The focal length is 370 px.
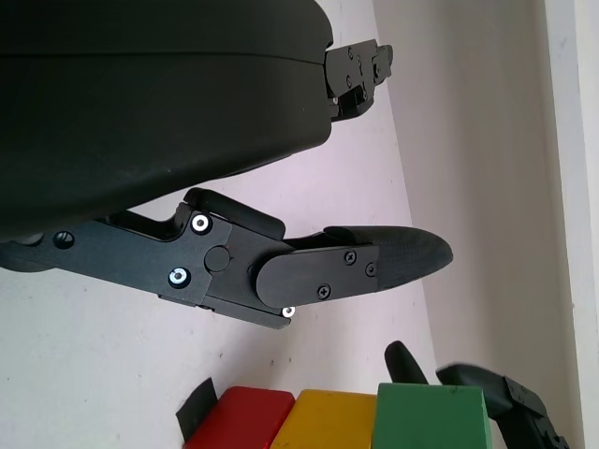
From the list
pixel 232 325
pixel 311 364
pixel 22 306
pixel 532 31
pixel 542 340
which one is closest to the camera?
pixel 22 306

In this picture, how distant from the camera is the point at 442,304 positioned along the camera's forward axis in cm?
59.5

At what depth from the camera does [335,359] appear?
1.099 feet

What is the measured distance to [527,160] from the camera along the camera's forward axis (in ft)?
1.554

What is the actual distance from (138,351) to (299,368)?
0.148 metres

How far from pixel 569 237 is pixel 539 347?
0.192m

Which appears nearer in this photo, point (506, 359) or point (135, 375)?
point (135, 375)

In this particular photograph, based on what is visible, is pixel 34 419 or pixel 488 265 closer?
pixel 34 419

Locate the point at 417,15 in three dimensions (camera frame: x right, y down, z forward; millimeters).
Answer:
(153, -266, 470)

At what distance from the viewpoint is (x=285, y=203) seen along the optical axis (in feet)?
0.950

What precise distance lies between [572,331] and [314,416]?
51.9 centimetres

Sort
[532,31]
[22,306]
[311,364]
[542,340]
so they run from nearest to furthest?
1. [22,306]
2. [311,364]
3. [532,31]
4. [542,340]

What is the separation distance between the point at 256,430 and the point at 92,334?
0.091 m

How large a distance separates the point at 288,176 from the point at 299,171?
0.017 metres

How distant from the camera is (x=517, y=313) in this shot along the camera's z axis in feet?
1.803

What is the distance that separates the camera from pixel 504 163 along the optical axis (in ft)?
1.598

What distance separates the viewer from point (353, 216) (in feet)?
1.282

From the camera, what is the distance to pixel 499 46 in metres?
0.445

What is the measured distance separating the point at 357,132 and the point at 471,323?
37.7 centimetres

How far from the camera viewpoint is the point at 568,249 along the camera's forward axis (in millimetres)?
472

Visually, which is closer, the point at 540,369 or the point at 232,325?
the point at 232,325

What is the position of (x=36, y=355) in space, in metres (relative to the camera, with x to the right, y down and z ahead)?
(-0.097, 0.049, 0.133)

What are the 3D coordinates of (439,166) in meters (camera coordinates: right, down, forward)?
(0.200, -0.079, 0.523)
